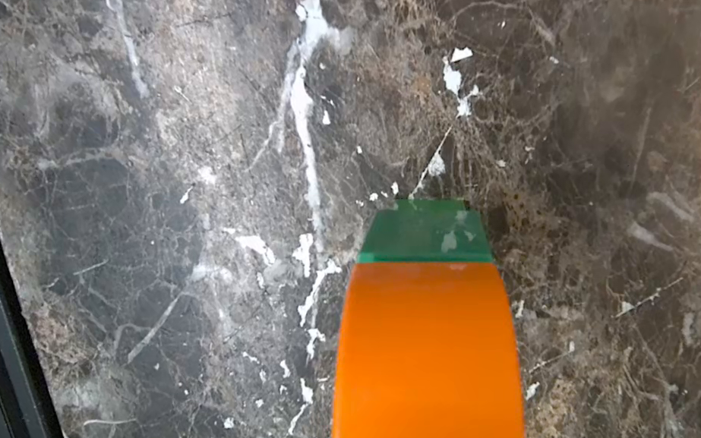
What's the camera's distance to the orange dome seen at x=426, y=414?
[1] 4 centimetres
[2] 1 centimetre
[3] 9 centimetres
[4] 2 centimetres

3

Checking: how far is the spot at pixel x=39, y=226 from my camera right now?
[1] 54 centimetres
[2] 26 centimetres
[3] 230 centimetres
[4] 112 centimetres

2

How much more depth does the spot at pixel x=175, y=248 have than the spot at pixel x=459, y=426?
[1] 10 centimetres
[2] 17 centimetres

2

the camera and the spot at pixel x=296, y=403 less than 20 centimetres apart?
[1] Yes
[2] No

2

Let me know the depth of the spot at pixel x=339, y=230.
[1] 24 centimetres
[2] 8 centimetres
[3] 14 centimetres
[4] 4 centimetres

1

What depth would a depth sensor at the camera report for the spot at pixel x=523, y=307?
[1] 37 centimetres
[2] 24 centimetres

2

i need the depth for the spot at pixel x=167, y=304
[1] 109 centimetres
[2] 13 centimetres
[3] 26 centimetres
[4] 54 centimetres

3

